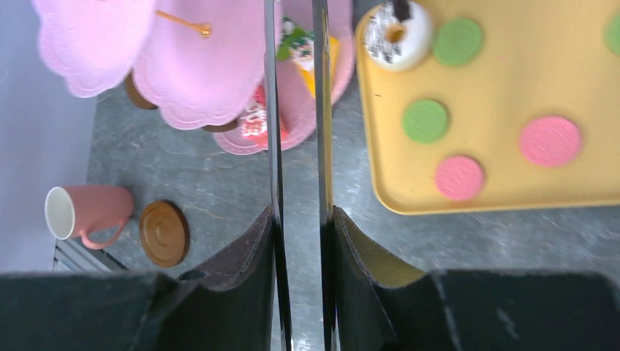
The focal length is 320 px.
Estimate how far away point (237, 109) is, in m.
0.292
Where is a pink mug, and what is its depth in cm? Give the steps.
Location: (87, 208)
Endpoints: (89, 185), (89, 248)
Size in the image = 248 - 185 = 63 px
Actual size ≈ 10.2 cm
Depth = focal length × actual size / size in the image = 320 × 10.2 / 63 = 51.8 cm
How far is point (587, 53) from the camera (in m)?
0.261
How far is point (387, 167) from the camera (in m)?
0.345
